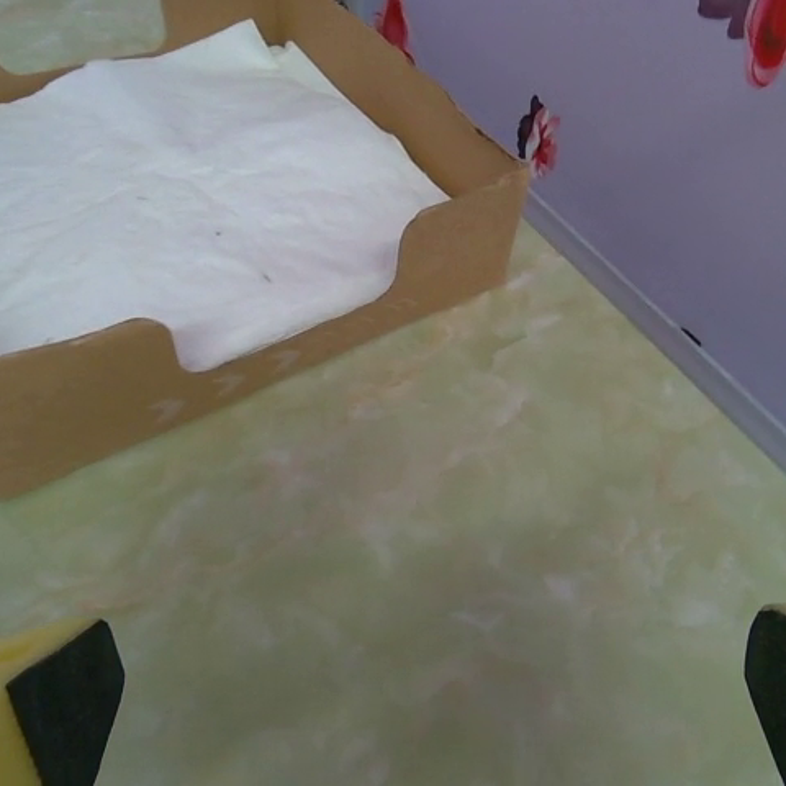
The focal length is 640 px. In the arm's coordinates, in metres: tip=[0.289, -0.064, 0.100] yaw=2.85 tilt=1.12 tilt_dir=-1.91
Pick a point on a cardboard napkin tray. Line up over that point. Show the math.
Cardboard napkin tray: pixel (72, 393)
Where the gripper would land: (404, 760)
Offset right in the image: about -0.096 m
Offset up in the image: about 0.084 m
Image right, in the arm's axes = (cos(yaw), sin(yaw)) = (cos(2.85), sin(2.85)) = (-0.958, 0.287)
Image up, in the arm's axes = (-sin(yaw), cos(yaw)) = (-0.287, -0.958)
Move = offset right * image right + offset up * image up = -0.096 * (-0.958, 0.287) + 0.084 * (-0.287, -0.958) = (0.068, -0.108) m
New position = tip + move = (0.289, -0.064) + (0.068, -0.108) = (0.357, -0.172) m
Distance to move = sqrt(0.068^2 + (-0.108)^2) = 0.128 m
Already lined up (within 0.02 m)? 0.128 >= 0.02, so no
